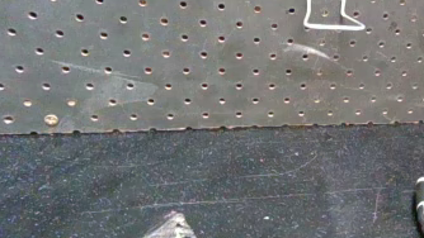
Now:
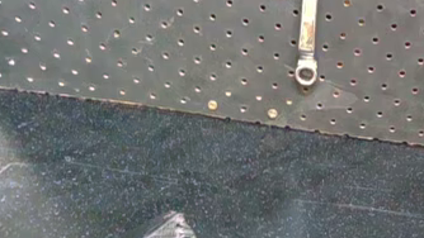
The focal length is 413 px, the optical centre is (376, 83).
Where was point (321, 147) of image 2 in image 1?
[121, 147]
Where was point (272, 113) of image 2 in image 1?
[50, 119]
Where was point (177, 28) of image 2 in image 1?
out of view
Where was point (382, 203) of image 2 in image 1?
[194, 194]
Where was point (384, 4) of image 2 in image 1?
out of view
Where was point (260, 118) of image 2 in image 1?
[36, 127]
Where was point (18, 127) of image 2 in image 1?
out of view
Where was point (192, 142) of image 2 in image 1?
out of view
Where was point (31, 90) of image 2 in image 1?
out of view
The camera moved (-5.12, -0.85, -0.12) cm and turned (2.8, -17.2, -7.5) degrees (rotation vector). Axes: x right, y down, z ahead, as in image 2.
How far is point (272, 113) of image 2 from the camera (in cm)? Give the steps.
In image 1: (50, 119)
Lens distortion: too large to triangulate
Depth: about 35.4 cm
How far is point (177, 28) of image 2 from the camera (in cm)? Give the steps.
In image 1: out of view, so can't triangulate
Depth: about 32.6 cm
